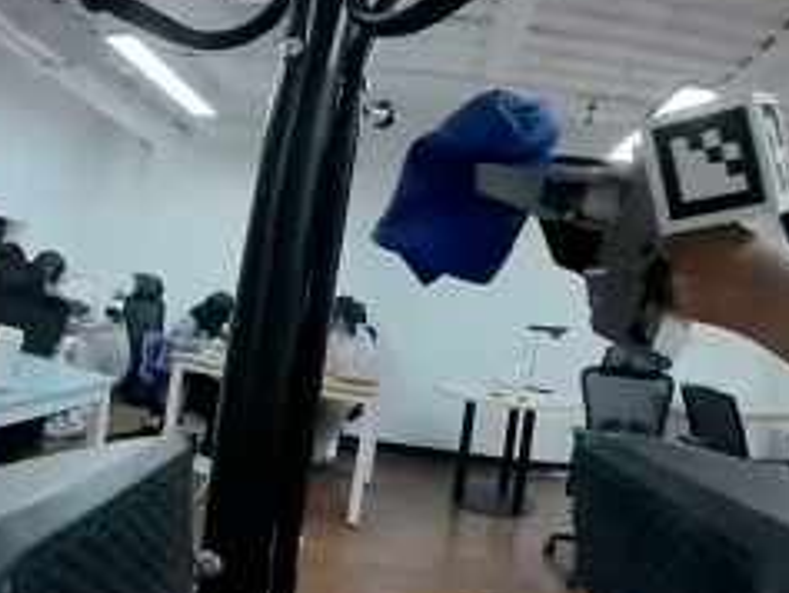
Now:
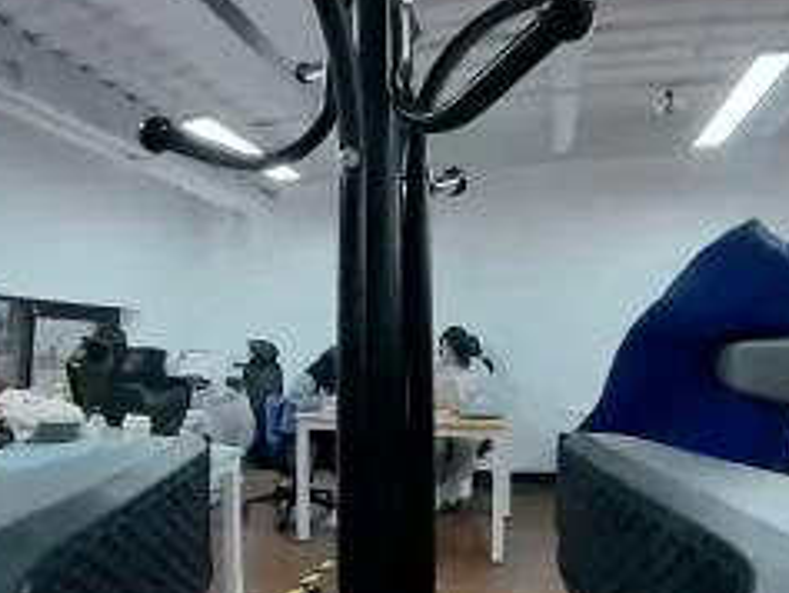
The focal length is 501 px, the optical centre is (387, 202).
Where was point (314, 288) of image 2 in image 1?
[212, 230]
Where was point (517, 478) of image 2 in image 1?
[383, 446]
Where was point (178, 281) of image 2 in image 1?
[73, 200]
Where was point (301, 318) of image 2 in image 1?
[192, 259]
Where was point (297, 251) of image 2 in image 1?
[202, 187]
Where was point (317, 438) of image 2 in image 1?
[191, 380]
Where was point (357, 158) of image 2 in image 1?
[301, 48]
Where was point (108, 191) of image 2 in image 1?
[17, 95]
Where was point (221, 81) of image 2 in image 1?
[154, 2]
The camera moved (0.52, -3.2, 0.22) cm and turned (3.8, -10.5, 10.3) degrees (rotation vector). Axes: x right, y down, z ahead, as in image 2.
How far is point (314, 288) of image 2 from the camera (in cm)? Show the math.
In image 1: (212, 230)
Lens distortion: small
With the camera's turn undone = (212, 230) rotated by (-3.8, 10.5, -10.3) degrees = (319, 283)
Disparity in x = 319 - 314 = 5 px, too small to triangulate
Estimated depth ≈ 423.8 cm
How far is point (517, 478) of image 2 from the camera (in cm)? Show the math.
In image 1: (383, 446)
Lens distortion: too large to triangulate
Estimated depth ≈ 340.2 cm
